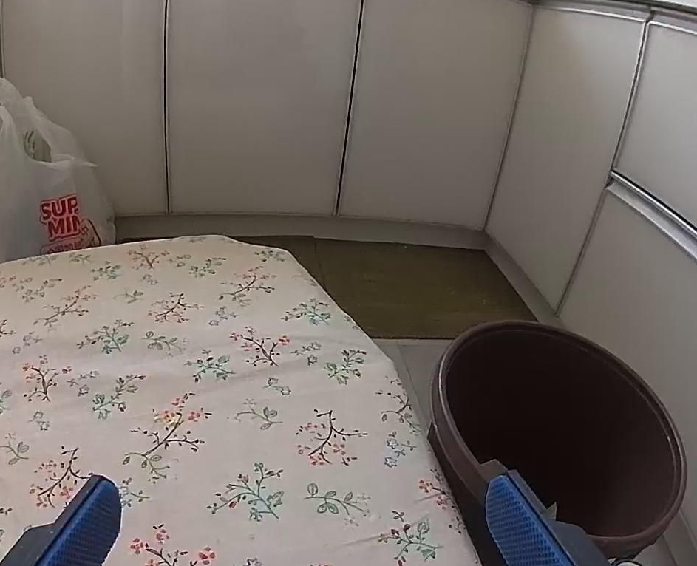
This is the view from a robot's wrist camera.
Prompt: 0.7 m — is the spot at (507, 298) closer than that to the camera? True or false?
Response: false

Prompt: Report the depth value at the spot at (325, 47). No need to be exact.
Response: 89 cm

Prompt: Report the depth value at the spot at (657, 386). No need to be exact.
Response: 58 cm

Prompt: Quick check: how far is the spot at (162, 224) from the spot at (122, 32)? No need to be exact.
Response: 48 cm

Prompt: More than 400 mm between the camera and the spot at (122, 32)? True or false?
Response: true

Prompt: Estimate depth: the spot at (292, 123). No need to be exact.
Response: 97 cm

